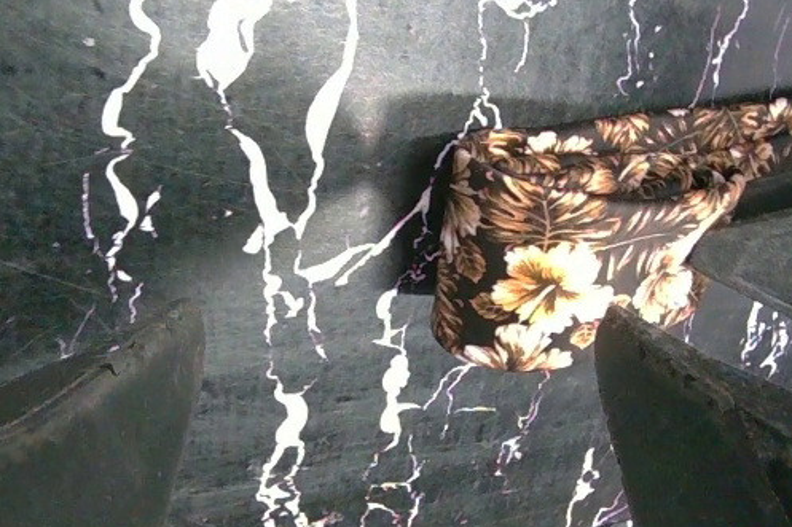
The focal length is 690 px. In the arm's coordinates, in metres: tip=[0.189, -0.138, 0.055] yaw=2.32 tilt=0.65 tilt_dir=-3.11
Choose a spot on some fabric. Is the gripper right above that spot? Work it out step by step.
Fabric: at (587, 201)
Spot straight below the gripper: (328, 245)
Offset right in the image ~ 0.048 m
Offset up in the image ~ 0.019 m
Image right, in the arm's axes = (cos(yaw), sin(yaw)) = (cos(2.32), sin(2.32)) = (-0.681, 0.732)
Image up, in the arm's axes = (-sin(yaw), cos(yaw)) = (-0.732, -0.681)
Move = offset right * image right + offset up * image up = 0.048 * (-0.681, 0.732) + 0.019 * (-0.732, -0.681) = (-0.047, 0.022) m
Goal = tip + move = (0.189, -0.138) + (-0.047, 0.022) = (0.142, -0.116) m
Distance to move = sqrt((-0.047)**2 + 0.022**2) = 0.052 m
Lined up (within 0.02 m)? 0.052 >= 0.02, so no
